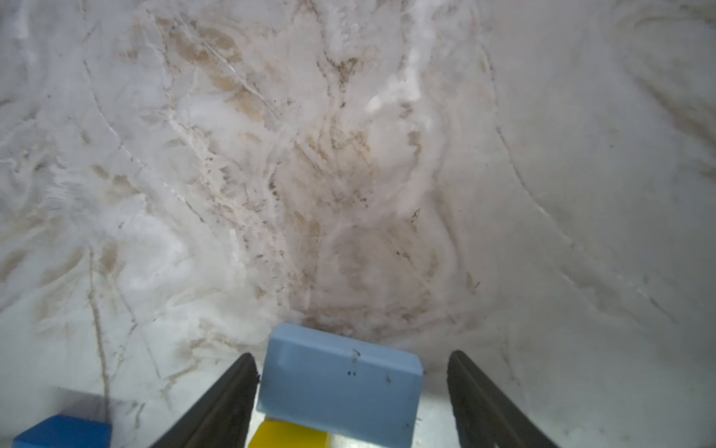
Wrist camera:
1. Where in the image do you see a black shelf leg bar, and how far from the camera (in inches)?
not visible
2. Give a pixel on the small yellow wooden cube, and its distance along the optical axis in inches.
(288, 434), 4 in
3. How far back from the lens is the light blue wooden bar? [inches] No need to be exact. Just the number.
4
